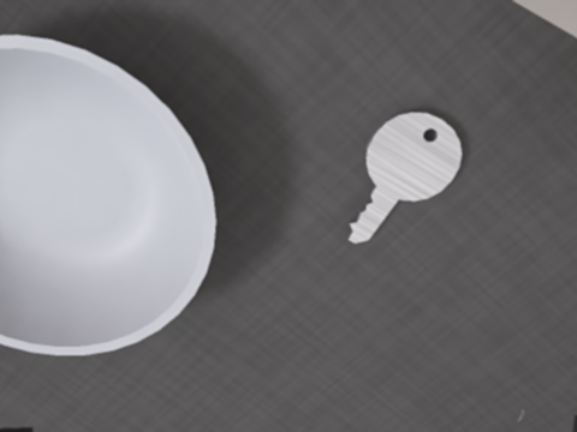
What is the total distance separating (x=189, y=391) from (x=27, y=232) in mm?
77

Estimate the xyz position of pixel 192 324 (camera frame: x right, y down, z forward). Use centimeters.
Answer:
(-3.1, 3.5, 22.3)

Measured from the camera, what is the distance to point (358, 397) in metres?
0.233

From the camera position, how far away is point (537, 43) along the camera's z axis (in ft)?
0.590

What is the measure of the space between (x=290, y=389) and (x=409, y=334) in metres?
0.045

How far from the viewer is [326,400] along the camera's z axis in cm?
23.4

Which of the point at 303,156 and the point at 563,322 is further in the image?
the point at 563,322

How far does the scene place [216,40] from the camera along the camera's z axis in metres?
0.183

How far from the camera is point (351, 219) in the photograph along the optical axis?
0.204m

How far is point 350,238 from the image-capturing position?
20.3 cm

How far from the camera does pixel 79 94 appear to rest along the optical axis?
184 millimetres

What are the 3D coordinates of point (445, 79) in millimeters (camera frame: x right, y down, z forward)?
(42, -37, 185)

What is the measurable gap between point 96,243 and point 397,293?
9.3 centimetres

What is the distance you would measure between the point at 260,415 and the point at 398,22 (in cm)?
14.0

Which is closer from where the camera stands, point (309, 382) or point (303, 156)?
point (303, 156)

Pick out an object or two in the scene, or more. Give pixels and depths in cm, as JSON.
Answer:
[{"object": "bowl", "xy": [53, 197], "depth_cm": 20.0}, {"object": "key", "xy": [405, 165], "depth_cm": 19.2}]

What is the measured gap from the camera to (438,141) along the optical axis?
0.189m
